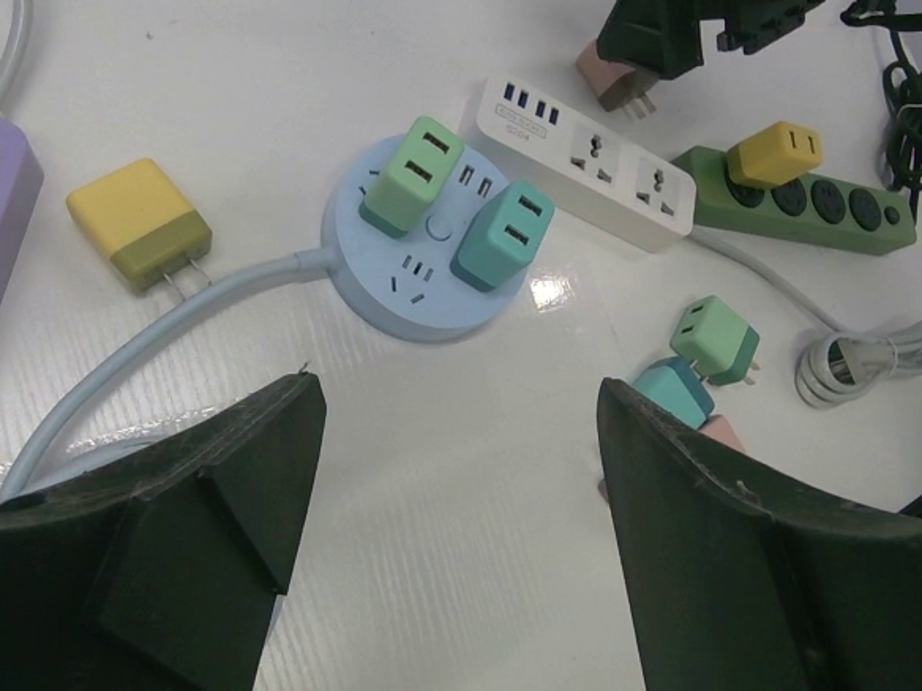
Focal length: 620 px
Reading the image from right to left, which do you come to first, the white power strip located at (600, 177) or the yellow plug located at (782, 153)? The yellow plug.
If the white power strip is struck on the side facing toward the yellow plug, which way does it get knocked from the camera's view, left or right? Left.
